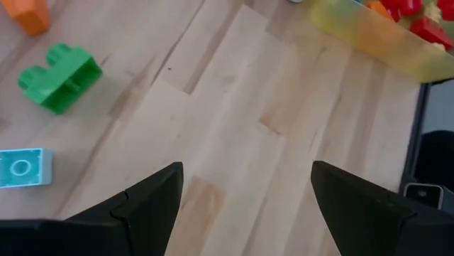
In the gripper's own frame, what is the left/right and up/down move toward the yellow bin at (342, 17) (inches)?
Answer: 5.7 in right / 3.7 in up
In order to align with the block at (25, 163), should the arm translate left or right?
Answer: Left
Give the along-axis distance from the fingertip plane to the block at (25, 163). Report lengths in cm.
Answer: 7.8 cm
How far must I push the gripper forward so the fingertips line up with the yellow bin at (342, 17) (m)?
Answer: 0.250 m
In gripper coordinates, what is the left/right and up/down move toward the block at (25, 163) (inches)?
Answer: 7.4 in left / 1.6 in down
